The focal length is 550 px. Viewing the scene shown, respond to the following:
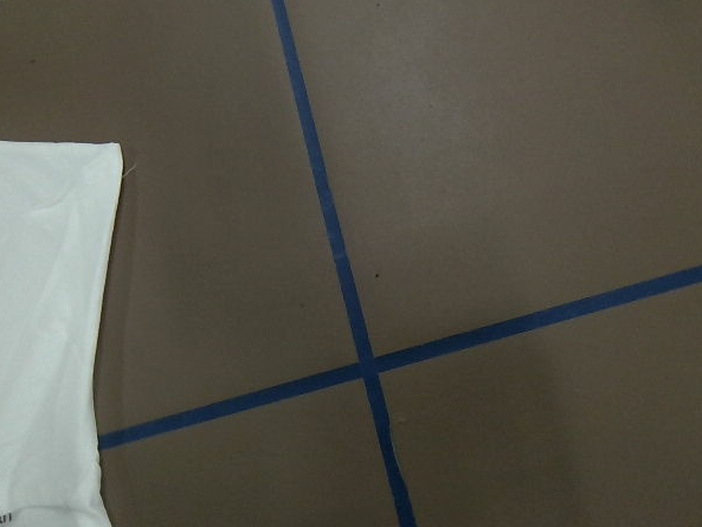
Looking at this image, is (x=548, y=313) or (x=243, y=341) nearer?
(x=548, y=313)

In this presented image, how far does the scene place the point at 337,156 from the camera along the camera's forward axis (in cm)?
39.8

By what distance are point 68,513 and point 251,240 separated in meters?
0.213

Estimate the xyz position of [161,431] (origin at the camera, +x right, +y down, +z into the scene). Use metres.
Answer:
(-0.126, 0.112, 0.366)

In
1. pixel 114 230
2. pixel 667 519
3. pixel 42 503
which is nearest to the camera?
pixel 667 519

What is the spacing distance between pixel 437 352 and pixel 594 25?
0.862 ft

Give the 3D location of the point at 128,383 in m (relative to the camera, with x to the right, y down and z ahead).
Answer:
(-0.153, 0.082, 0.379)

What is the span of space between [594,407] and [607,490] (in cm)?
4.7

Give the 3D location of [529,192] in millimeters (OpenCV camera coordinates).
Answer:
(121, -48, 369)

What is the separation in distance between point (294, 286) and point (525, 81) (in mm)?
220

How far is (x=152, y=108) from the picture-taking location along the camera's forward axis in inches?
17.12

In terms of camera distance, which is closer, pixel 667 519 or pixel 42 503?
pixel 667 519

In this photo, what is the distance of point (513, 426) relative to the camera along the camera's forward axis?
33.3cm

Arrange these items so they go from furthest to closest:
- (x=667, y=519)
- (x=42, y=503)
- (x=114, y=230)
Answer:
1. (x=114, y=230)
2. (x=42, y=503)
3. (x=667, y=519)

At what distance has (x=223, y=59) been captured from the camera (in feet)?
1.432

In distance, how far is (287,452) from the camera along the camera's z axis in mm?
350

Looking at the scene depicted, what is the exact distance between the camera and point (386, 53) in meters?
0.414

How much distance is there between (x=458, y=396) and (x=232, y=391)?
148 millimetres

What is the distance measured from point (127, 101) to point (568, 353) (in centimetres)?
37.9

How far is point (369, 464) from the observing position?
0.340 metres

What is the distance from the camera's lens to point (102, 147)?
1.411 feet

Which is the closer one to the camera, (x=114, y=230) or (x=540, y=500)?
(x=540, y=500)

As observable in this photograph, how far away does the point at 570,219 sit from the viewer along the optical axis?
1.180 ft
